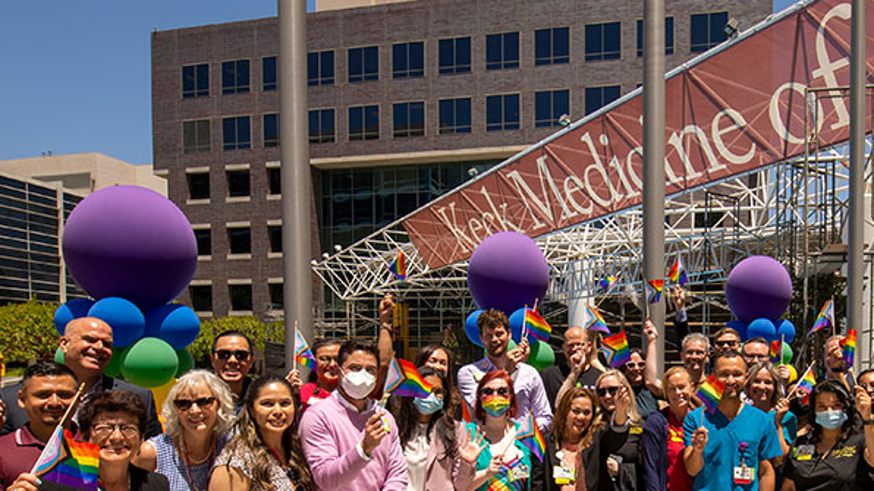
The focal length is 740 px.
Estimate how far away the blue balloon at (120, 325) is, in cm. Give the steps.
Opposite edges: (96, 300), (133, 343)
Physical size ≈ 33.0 cm
Apparent size = sqrt((133 - 96)^2 + (343 - 300)^2) = 57 px
Depth = focal length * physical size / apparent size = 740 * 33.0 / 57 = 428.4 cm
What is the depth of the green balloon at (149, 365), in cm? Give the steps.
Opposite edges: (121, 362), (178, 362)
Physical size ≈ 32.8 cm
Apparent size = 178 - 121 = 57 px
Depth = focal length * physical size / apparent size = 740 * 32.8 / 57 = 425.8 cm
